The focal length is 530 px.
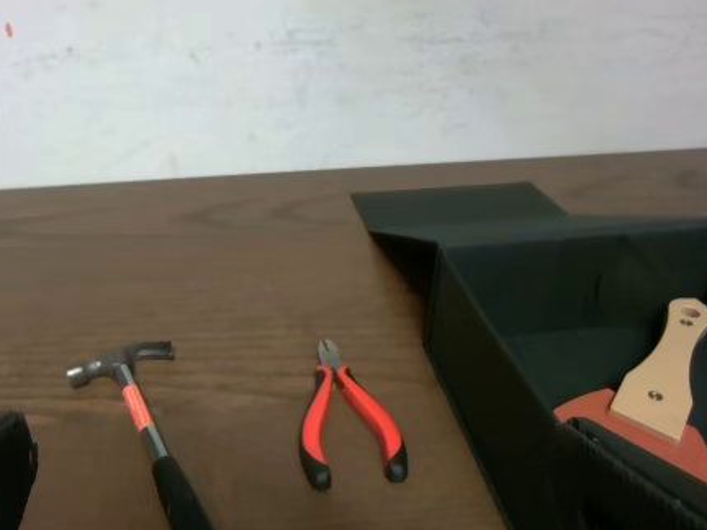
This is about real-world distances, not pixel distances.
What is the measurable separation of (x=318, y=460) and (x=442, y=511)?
6.5 cm

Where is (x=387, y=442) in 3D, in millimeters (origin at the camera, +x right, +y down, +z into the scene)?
(17, 95, 289)

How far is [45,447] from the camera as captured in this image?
0.280m

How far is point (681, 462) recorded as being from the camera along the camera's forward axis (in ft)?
0.916

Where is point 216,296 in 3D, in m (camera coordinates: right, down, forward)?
(-0.107, 0.025, 0.405)

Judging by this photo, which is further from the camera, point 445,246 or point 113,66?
point 113,66

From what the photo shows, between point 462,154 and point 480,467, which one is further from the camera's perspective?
point 462,154

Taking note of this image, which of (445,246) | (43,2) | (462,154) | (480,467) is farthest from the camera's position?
(462,154)

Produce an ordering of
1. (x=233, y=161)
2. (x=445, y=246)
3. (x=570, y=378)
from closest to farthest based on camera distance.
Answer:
(x=445, y=246) → (x=570, y=378) → (x=233, y=161)

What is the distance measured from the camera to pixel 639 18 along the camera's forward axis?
59.0 centimetres

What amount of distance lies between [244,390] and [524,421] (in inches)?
6.52

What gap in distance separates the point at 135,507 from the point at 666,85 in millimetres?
682

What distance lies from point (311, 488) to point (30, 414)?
0.176 meters

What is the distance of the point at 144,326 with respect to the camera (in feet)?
1.222

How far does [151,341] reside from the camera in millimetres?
360

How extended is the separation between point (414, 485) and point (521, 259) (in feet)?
0.493

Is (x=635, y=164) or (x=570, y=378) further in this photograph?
(x=635, y=164)

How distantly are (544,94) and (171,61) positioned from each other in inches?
16.05

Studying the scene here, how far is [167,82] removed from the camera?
528 mm

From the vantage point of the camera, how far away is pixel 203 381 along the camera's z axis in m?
0.331

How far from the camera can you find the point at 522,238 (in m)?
0.335

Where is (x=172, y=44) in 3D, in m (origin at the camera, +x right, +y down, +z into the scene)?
(-0.181, -0.220, 0.510)

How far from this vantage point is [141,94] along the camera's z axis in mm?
529
